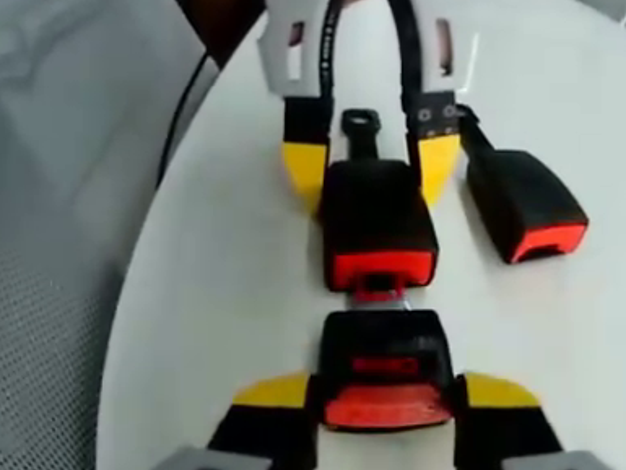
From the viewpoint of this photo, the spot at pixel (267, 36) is 13 cm away.
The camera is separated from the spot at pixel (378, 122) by 24 cm.
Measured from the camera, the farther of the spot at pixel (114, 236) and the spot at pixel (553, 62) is the spot at pixel (553, 62).
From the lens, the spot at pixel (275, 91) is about 14 cm away.
